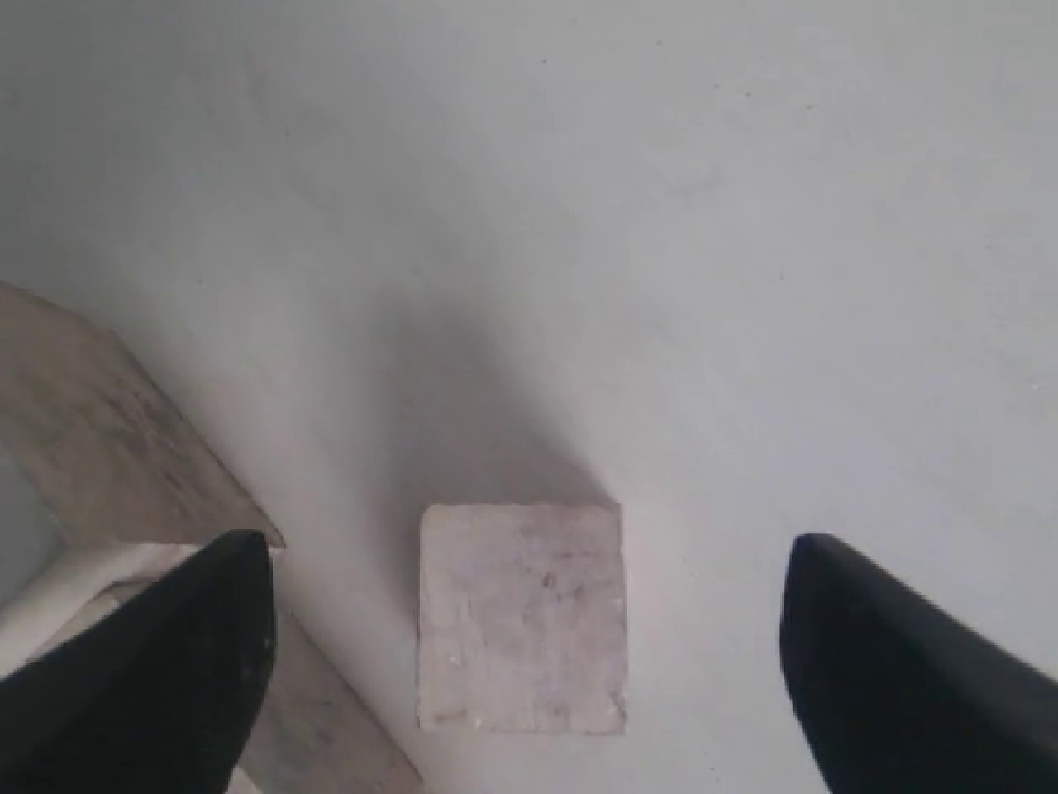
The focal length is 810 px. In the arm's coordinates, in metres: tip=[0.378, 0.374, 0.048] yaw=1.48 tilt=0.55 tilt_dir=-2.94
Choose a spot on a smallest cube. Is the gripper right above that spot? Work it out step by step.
Smallest cube: at (521, 626)
Going straight down, the gripper lands at: (547, 566)
Offset right in the image ~ -0.004 m
Offset up in the image ~ -0.009 m
Image right, in the arm's axes = (cos(yaw), sin(yaw)) = (cos(1.48), sin(1.48)) = (0.091, 0.996)
Image up, in the arm's axes = (-sin(yaw), cos(yaw)) = (-0.996, 0.091)
Move = offset right * image right + offset up * image up = -0.004 * (0.091, 0.996) + (-0.009) * (-0.996, 0.091) = (0.009, -0.005) m
New position = tip + move = (0.378, 0.374) + (0.009, -0.005) = (0.387, 0.369) m
Distance to move = sqrt(0.009**2 + (-0.005)**2) = 0.010 m
Lined up (within 0.02 m)? 0.010 < 0.02, so yes
